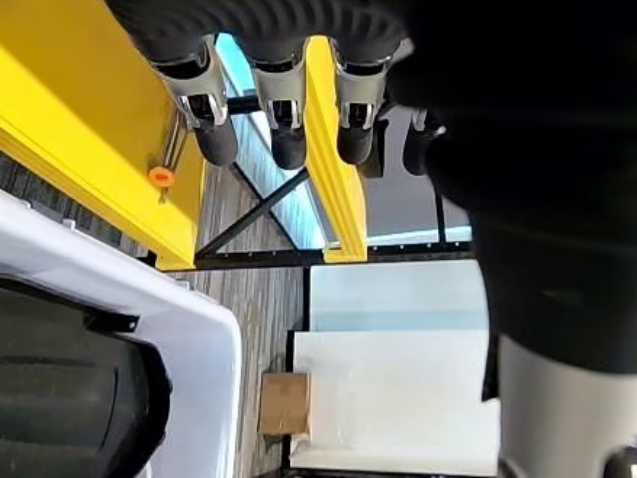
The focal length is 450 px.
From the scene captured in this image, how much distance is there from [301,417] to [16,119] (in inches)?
52.02

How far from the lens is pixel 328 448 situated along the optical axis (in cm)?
172.0

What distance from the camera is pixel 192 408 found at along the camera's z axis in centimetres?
44.8

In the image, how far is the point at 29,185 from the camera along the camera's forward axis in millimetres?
702

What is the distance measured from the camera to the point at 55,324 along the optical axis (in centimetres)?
31.0

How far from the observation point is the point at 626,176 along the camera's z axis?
48mm

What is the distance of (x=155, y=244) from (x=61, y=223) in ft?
1.818

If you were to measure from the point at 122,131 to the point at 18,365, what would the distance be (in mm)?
500

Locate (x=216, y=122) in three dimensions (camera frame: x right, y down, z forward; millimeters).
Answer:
(-35, -40, 158)

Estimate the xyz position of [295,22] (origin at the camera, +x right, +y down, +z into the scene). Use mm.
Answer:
(-4, -39, 84)

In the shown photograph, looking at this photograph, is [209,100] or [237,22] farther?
[209,100]

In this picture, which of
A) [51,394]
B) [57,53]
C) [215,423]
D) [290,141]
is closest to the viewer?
[290,141]

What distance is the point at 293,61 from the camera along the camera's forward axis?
141 millimetres

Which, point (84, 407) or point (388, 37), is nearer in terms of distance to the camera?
point (388, 37)

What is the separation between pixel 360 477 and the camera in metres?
1.587

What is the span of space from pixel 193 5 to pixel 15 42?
583 millimetres

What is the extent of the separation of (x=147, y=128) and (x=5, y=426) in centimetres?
58.5

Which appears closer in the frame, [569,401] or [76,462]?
[569,401]

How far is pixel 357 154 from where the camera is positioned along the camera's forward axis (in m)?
0.188

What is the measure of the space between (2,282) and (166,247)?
558 millimetres

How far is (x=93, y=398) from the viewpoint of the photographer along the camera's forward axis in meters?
0.352

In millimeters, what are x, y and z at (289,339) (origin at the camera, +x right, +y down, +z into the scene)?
(-129, 446, 1993)

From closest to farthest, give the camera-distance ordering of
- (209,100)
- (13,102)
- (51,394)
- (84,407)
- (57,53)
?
1. (209,100)
2. (51,394)
3. (84,407)
4. (13,102)
5. (57,53)
